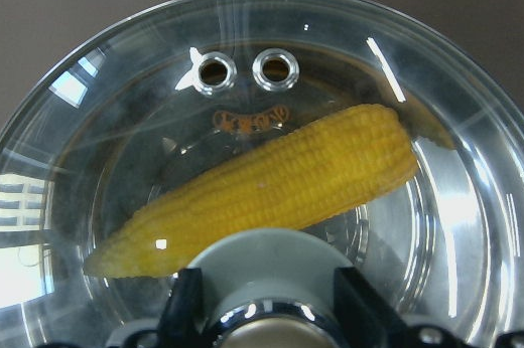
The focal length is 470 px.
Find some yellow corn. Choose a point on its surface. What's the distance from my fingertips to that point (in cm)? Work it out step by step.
Where the fingertips would meet: at (268, 291), depth ≈ 16.0 cm
Yellow corn: at (350, 157), depth ≈ 22.3 cm
Forward = object depth - fingertip depth = 22.3 - 16.0 = 6.3 cm
Right of the fingertips ≈ 4.4 cm
Down from the fingertips ≈ -4.0 cm
Straight-line distance = sqrt(forward^2 + right^2 + down^2) = sqrt(6.3^2 + 4.4^2 + (-4.0)^2) = 8.7 cm
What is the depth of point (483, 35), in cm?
31.5
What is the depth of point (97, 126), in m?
0.219
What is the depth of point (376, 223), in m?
0.259
